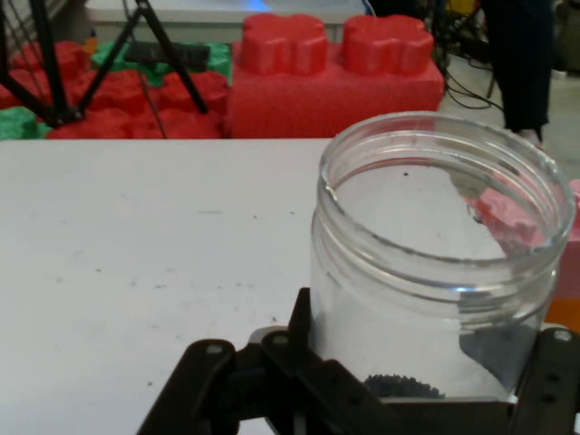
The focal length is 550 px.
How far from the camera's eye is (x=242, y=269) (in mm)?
537

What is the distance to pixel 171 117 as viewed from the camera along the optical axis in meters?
0.906

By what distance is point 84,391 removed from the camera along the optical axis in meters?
0.422

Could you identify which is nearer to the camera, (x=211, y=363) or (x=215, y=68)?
(x=211, y=363)

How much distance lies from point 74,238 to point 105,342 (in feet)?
0.491

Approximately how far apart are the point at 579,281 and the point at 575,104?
1388 mm

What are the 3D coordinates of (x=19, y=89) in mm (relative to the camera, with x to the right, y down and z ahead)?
(-374, -179, 767)

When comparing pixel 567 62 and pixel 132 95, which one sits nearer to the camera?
pixel 132 95

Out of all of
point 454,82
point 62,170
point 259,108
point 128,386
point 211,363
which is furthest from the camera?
point 454,82

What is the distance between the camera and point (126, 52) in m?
1.097

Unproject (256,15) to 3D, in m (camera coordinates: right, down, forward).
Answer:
(-0.049, -0.300, 0.815)

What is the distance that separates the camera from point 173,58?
0.836 metres

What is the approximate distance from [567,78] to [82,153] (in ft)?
7.533

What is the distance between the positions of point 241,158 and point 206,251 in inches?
7.37

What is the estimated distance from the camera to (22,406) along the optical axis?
409 mm

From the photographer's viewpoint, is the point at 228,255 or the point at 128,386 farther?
the point at 228,255

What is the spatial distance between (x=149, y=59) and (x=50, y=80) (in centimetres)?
30.4

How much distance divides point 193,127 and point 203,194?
0.279 metres

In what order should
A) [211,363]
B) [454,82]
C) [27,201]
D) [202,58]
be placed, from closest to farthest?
[211,363] → [27,201] → [202,58] → [454,82]

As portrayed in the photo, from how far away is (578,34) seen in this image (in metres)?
2.367

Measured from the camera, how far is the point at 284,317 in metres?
0.488

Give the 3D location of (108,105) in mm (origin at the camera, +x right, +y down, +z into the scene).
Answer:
(-309, -192, 938)

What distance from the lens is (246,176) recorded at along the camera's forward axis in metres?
0.673
